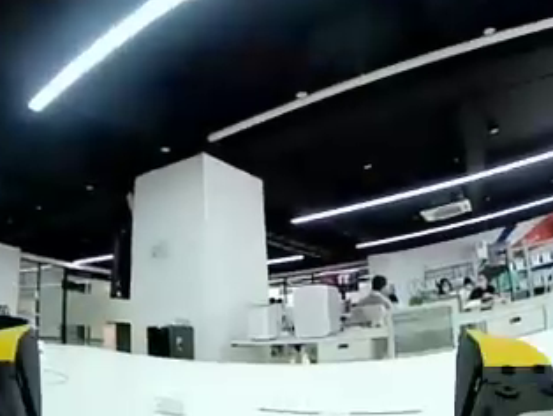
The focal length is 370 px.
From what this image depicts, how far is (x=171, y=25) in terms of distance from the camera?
2347 millimetres

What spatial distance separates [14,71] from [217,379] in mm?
2949

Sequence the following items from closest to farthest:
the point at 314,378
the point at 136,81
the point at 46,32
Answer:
the point at 314,378
the point at 46,32
the point at 136,81

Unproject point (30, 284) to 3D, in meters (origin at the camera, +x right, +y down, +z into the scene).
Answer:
(-4.011, 1.363, 5.095)

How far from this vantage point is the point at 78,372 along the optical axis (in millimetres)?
922

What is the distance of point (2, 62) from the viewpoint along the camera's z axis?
2269mm

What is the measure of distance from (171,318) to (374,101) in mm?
2821

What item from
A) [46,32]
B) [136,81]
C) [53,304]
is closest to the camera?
[46,32]

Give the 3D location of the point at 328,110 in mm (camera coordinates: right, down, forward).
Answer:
(507, -928, 3459)

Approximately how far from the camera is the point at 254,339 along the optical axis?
2.993m

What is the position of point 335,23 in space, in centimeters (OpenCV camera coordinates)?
(45.7, -134.5, 248.4)

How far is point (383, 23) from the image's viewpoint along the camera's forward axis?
8.183 feet

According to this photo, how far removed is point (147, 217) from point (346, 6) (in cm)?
291.1

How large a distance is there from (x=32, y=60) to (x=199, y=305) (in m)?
2.577

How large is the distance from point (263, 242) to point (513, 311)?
2.847 m

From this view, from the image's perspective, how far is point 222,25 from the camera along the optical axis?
2.422m

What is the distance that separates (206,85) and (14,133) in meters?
2.168

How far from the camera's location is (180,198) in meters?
3.716

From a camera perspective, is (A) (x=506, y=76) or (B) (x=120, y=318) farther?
(B) (x=120, y=318)

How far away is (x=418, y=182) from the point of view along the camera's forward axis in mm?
5014

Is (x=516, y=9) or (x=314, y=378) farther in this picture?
(x=516, y=9)

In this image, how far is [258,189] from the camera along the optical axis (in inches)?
173.38

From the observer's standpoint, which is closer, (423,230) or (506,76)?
(506,76)
